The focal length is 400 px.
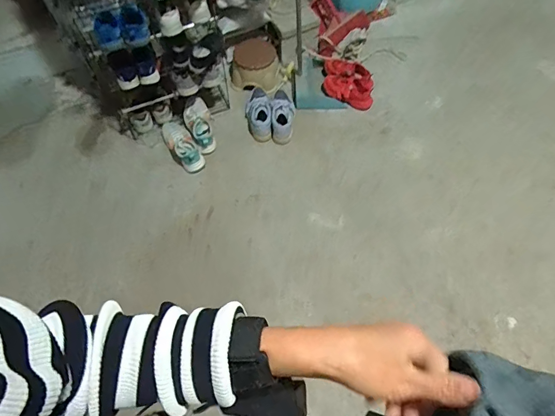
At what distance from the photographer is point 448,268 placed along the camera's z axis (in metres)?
1.442

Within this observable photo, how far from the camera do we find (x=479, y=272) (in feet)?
4.722

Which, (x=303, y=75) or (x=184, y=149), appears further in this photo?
(x=303, y=75)

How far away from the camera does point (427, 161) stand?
5.472ft

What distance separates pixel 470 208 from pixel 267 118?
0.886 metres

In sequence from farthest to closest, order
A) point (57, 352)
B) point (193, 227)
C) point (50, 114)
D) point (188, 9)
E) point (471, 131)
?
point (50, 114) → point (471, 131) → point (193, 227) → point (188, 9) → point (57, 352)

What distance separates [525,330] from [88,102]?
2.037m

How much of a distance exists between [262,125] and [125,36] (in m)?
0.613

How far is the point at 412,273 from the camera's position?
142.2 cm

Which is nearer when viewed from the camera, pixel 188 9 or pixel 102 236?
pixel 188 9

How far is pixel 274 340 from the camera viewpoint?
309mm

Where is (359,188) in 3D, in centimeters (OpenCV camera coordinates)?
(33.3, -8.1, 165.9)

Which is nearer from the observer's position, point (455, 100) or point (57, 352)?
point (57, 352)

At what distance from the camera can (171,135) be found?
6.032 ft

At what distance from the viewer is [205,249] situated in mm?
1546

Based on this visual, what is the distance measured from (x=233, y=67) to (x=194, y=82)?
0.814 ft

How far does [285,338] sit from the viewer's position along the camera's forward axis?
31.0 cm

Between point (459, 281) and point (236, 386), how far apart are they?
129.8 centimetres

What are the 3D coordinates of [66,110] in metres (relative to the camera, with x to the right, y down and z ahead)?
(-1.056, -0.488, 2.018)

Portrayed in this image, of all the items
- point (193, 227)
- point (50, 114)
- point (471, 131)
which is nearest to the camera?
point (193, 227)

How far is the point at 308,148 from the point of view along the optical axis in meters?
1.730

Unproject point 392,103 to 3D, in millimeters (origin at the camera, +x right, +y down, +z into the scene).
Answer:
(522, -473, 1840)

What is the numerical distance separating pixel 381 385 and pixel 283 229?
1257mm
